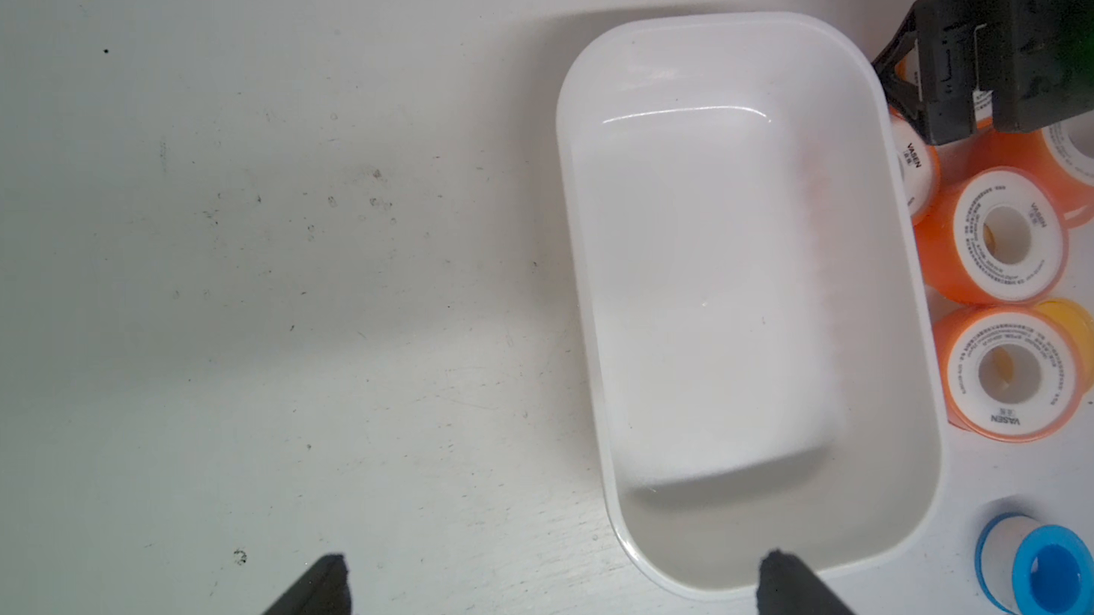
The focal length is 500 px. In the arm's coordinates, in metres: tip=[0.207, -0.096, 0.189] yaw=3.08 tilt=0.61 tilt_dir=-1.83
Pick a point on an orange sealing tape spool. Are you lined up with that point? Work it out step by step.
Orange sealing tape spool: pixel (992, 240)
Where the gripper would land if it went straight down: (529, 440)
Gap right in the image ≈ 0.266 m
Gap up in the image ≈ 0.104 m
Image right, in the arm's axes = (cos(yaw), sin(yaw)) = (cos(3.08), sin(3.08)) = (-0.998, 0.062)
Image up, in the arm's axes = (-sin(yaw), cos(yaw)) = (-0.062, -0.998)
Move = gap right · image right + gap up · image up = 0.266 · (-0.998, 0.062) + 0.104 · (-0.062, -0.998) = (-0.272, -0.087) m
New position = tip + move = (0.207, -0.096) + (-0.272, -0.087) = (-0.065, -0.183) m
Distance to move = √((-0.272)² + (-0.087)²) = 0.286 m
Lined up (within 0.02 m)? 0.286 ≥ 0.02, so no
